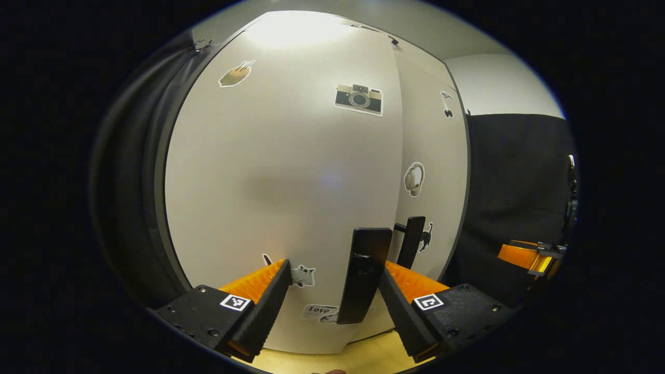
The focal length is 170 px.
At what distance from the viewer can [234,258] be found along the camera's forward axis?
0.12 meters

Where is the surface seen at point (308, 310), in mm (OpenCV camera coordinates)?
(-26, 149, 135)

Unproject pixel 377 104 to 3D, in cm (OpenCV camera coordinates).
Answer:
(4.0, -8.7, 12.6)

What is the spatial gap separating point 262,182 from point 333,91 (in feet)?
0.34

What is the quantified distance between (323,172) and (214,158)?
0.09 m

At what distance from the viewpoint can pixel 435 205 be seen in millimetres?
201

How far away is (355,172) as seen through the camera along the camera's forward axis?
0.418 ft

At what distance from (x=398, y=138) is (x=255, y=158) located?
12.0cm

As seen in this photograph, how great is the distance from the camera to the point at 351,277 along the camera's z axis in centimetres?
11.7

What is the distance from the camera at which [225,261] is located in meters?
0.12

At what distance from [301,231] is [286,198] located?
0.104ft

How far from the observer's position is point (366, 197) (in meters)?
0.13

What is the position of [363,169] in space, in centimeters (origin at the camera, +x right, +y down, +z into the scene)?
(2.4, -1.9, 12.8)

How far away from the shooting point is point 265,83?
0.11m

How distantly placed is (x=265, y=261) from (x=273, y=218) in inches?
1.84

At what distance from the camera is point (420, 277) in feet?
0.31

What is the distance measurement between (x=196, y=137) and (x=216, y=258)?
0.421 ft

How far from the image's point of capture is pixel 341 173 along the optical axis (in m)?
0.13
